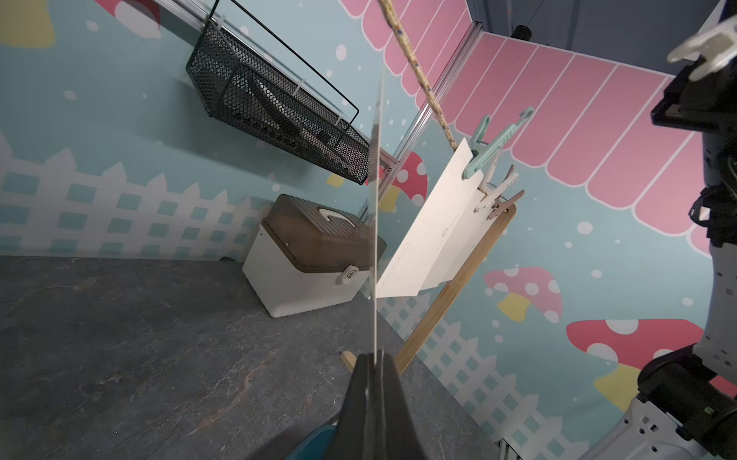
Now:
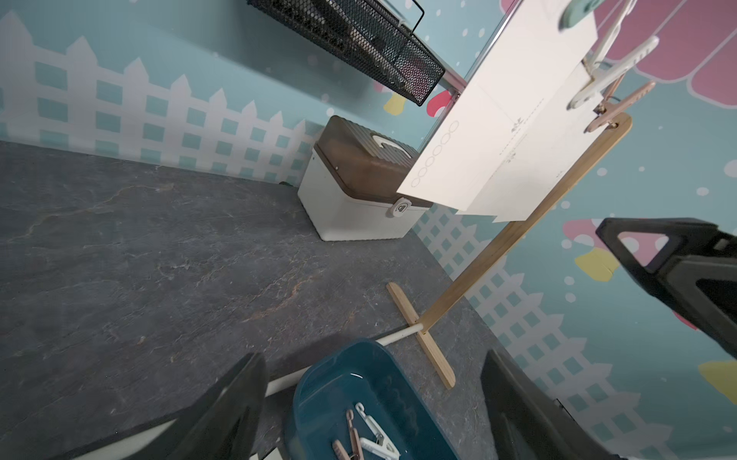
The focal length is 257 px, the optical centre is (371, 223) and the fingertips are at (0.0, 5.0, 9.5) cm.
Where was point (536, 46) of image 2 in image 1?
[450, 190]
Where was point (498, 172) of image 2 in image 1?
[436, 261]
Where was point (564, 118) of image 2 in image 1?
[473, 217]
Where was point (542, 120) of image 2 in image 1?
[459, 224]
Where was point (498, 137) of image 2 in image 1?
[434, 242]
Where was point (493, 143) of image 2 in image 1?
[431, 246]
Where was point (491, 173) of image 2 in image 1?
[432, 263]
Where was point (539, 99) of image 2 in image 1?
[456, 214]
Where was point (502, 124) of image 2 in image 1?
[436, 234]
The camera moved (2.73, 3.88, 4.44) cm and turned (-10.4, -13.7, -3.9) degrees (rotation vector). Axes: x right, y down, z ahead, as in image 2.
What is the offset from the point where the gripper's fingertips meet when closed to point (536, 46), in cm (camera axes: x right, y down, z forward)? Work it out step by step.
In image 1: (450, 190)
Lens distortion: small, but non-square pixels can throw off triangulation
Estimated depth ≈ 15.3 cm
Right of the camera ≈ 9.8 cm
Down from the camera ≈ -9.9 cm
From the fingertips = (right, down, depth) − fingertips = (9.8, -9.9, 15.3) − (0.0, 5.0, 9.5) = (9.8, -14.9, 5.8) cm
Would closing now pinch that exact spot? no
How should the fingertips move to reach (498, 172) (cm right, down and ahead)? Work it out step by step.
In image 1: (436, 261)
Lens distortion: small, but non-square pixels can throw off triangulation
Estimated depth ≈ 22.8 cm
Right of the camera ≈ 11.2 cm
Down from the camera ≈ -4.2 cm
From the fingertips = (right, down, depth) − fingertips = (11.2, -4.2, 22.8) − (0.0, 5.0, 9.5) = (11.2, -9.2, 13.3) cm
Would closing now pinch that exact spot? no
